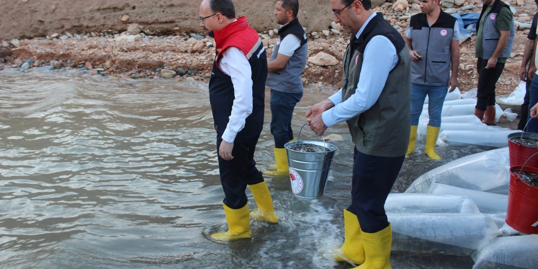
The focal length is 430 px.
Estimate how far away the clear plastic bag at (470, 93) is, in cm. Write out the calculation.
Opposite edges: (461, 95), (476, 95)
Actual span ≈ 28.7 cm
Span in the image = 476 − 461 = 15 px
Distance from the camera = focal length × actual span / span in the image = 430 × 28.7 / 15 = 822.7 cm
